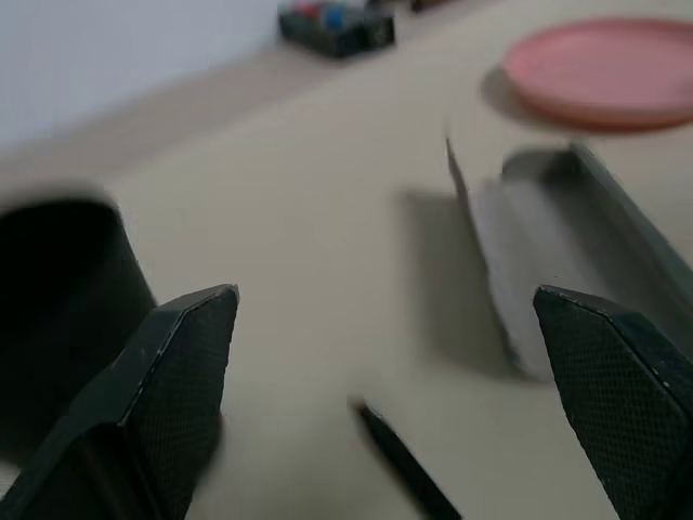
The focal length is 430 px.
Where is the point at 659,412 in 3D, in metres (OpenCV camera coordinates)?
(0.044, 0.021, 0.060)

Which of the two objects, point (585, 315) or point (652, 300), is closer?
point (585, 315)

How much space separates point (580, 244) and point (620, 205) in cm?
2.8

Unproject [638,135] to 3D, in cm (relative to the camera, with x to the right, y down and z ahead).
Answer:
(20.7, -9.3, 30.1)

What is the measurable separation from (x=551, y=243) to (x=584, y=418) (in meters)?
0.173

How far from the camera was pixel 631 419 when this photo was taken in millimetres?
67

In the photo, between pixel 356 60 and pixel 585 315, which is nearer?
pixel 585 315

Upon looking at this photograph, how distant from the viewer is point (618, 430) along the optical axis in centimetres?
7.0

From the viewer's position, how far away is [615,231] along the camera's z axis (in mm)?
228

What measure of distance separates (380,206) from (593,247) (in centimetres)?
12.8

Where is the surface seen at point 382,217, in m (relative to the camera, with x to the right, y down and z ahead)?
(0.022, -0.031, 0.276)

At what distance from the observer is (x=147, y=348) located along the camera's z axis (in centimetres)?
6.6

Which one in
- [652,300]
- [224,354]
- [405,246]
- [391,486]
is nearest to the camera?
[224,354]

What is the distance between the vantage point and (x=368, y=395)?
0.615ft

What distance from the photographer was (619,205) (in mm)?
225

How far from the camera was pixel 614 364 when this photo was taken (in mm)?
71

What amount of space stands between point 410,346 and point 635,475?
0.446 feet

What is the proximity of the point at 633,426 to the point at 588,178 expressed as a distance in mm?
225

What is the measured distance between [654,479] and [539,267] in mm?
174

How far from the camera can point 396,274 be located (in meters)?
0.236

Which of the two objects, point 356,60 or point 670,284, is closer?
point 670,284

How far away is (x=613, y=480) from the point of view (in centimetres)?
7.2

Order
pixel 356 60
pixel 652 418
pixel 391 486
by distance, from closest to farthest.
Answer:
pixel 652 418
pixel 391 486
pixel 356 60
